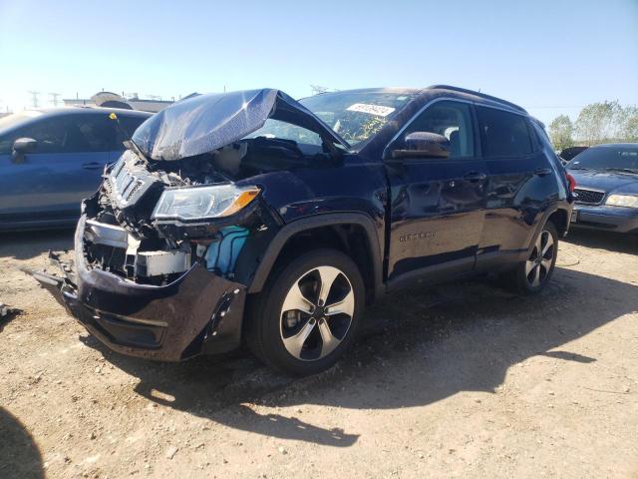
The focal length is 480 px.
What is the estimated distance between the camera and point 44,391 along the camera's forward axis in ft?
8.96

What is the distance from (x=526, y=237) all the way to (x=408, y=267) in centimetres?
165

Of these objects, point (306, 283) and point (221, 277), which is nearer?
point (221, 277)

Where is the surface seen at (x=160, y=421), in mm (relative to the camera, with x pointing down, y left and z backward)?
(959, 833, -2516)

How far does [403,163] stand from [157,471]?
236 cm

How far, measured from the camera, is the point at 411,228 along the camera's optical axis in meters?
3.33

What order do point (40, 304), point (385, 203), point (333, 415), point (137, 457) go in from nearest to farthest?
point (137, 457), point (333, 415), point (385, 203), point (40, 304)

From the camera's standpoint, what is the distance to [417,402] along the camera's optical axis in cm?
286

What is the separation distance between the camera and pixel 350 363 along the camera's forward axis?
3236 mm

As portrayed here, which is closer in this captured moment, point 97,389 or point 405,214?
point 97,389

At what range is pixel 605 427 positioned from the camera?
2.73 metres

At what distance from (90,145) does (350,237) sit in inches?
178

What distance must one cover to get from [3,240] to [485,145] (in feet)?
18.7

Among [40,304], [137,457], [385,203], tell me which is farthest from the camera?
[40,304]

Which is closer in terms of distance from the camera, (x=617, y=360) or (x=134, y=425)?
(x=134, y=425)

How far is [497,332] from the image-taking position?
3.92m

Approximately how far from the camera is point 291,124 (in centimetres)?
311

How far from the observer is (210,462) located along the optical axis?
2246mm

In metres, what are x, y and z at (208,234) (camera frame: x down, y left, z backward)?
(-0.03, 0.55, -2.40)

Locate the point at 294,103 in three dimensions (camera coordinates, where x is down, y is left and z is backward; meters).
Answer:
(-0.84, 0.15, -2.95)

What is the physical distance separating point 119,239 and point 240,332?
3.01 ft

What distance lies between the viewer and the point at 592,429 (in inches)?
107

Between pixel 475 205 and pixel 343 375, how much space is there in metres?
1.73
